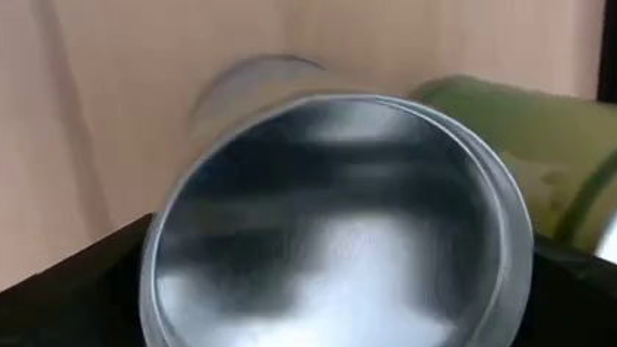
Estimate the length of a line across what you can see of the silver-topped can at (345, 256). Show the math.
Real span ≈ 6.7 cm
Edge pixels: (146, 238), (529, 273)
Span in pixels = √((529 - 146)² + (273 - 238)²) = 385 px
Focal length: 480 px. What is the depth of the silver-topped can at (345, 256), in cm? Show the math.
Distance from the camera = focal length × real span / span in pixels = 480 × 6.7 / 385 = 8.4 cm
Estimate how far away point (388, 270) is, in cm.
8.7
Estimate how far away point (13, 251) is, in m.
0.211
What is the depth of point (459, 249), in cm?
8.7
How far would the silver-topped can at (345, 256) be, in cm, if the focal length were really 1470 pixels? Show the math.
Distance from the camera = focal length × real span / span in pixels = 1470 × 6.7 / 385 = 25.6 cm
